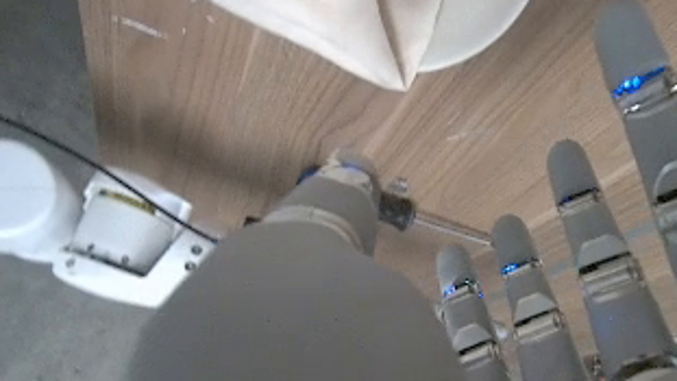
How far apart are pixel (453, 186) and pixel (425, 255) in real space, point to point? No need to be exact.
16 cm
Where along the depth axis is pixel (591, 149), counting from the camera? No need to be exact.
37 cm
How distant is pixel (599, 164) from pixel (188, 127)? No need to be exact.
37 cm
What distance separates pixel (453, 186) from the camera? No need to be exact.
46 cm
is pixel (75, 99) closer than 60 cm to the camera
no
